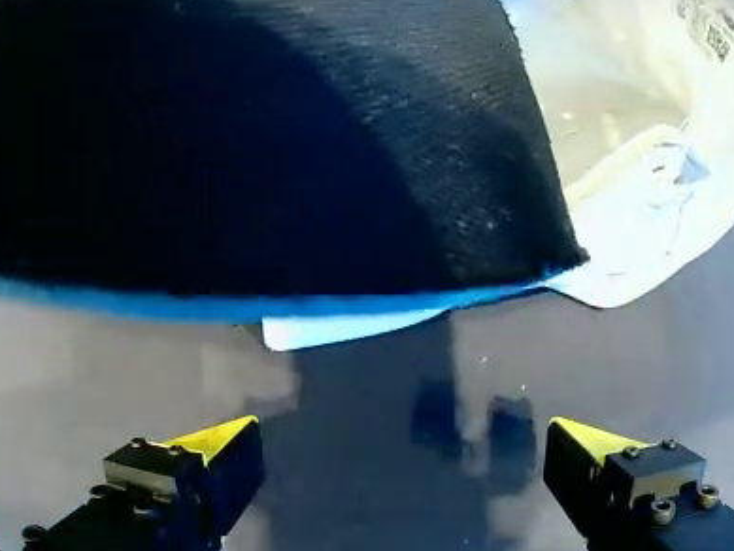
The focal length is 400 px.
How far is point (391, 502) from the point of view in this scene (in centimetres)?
15.1

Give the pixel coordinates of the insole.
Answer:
[185,95]

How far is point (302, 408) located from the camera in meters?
0.162

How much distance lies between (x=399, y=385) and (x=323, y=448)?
0.139ft

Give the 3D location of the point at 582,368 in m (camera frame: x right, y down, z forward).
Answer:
(0.099, 0.044, 0.163)

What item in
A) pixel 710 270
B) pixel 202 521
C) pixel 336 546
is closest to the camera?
pixel 202 521

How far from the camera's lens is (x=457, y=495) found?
15.0 centimetres

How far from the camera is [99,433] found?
15.8cm

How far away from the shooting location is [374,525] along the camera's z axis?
14.8 cm

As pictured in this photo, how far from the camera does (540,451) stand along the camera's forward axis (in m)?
0.154

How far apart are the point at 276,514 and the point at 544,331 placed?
0.146 metres

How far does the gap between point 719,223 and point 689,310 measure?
0.058m

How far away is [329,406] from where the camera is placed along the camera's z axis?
162mm

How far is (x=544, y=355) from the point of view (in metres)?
0.165

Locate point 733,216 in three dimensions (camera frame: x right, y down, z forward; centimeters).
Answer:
(17.7, -2.9, 13.2)

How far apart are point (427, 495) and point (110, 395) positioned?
0.518ft

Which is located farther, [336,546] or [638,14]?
[336,546]

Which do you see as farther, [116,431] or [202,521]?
[116,431]
